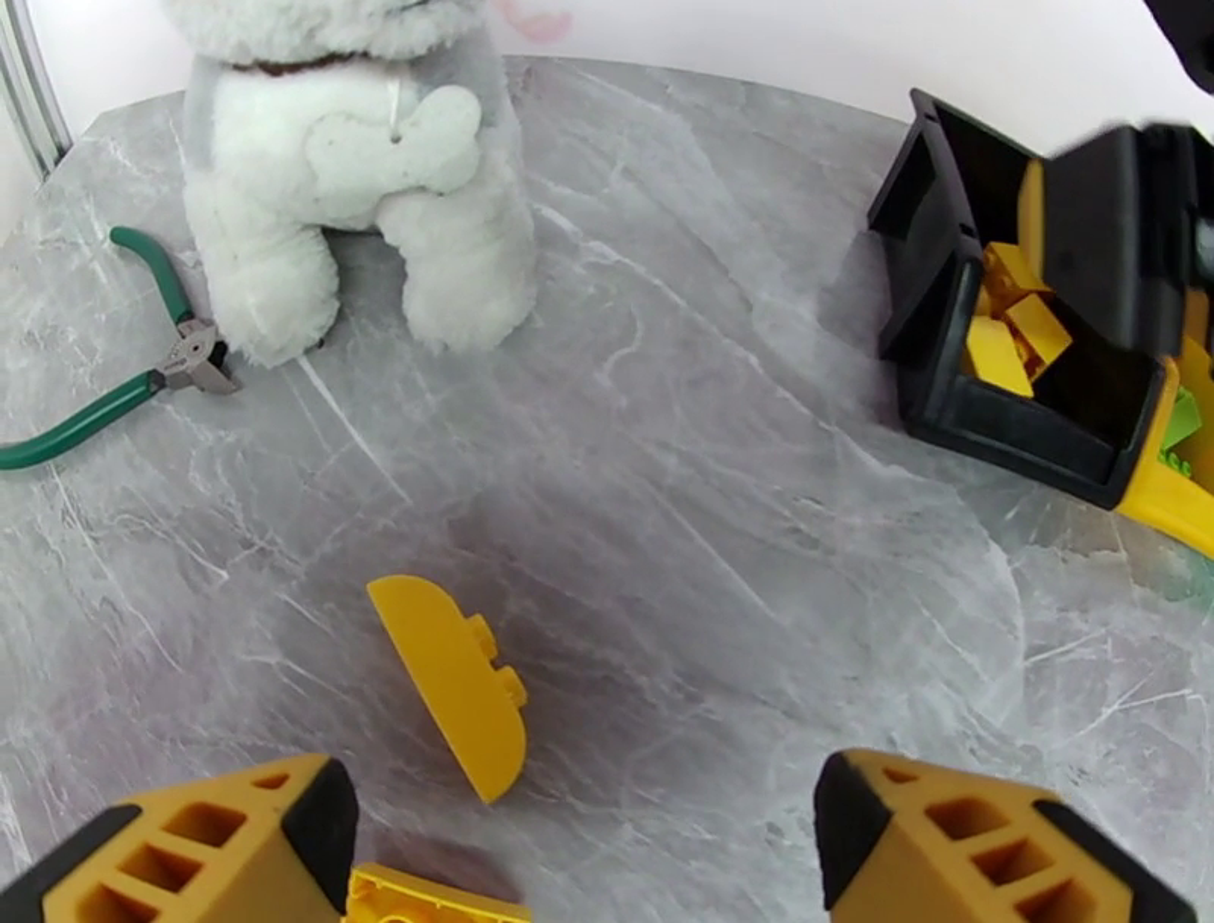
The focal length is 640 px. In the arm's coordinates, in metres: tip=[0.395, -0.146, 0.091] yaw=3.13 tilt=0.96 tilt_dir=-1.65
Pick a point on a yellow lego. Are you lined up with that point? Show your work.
Yellow lego: pixel (474, 697)
Spot straight below the gripper: (564, 784)
Gap right in the image: about -0.025 m
Gap up in the image: about 0.022 m
Image right, in the arm's axes = (cos(yaw), sin(yaw)) = (cos(3.13), sin(3.13)) = (-1.000, 0.012)
Image up, in the arm's axes = (-sin(yaw), cos(yaw)) = (-0.012, -1.000)
Move = gap right * image right + gap up * image up = -0.025 * (-1.000, 0.012) + 0.022 * (-0.012, -1.000) = (0.025, -0.022) m
Goal = tip + move = (0.395, -0.146) + (0.025, -0.022) = (0.420, -0.168) m
Length of the move = sqrt(0.025^2 + (-0.022)^2) = 0.033 m
Lined up (within 0.02 m)? 0.033 >= 0.02, so no
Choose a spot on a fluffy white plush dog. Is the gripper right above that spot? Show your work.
Fluffy white plush dog: pixel (339, 113)
Spot straight below the gripper: (564, 784)
Gap right in the image: about -0.075 m
Gap up in the image: about 0.158 m
Image right, in the arm's axes = (cos(yaw), sin(yaw)) = (cos(3.13), sin(3.13)) = (-1.000, 0.012)
Image up, in the arm's axes = (-sin(yaw), cos(yaw)) = (-0.012, -1.000)
Move = gap right * image right + gap up * image up = -0.075 * (-1.000, 0.012) + 0.158 * (-0.012, -1.000) = (0.073, -0.159) m
Goal = tip + move = (0.395, -0.146) + (0.073, -0.159) = (0.468, -0.305) m
Length of the move = sqrt(0.073^2 + (-0.159)^2) = 0.175 m
Lined up (within 0.02 m)? 0.175 >= 0.02, so no
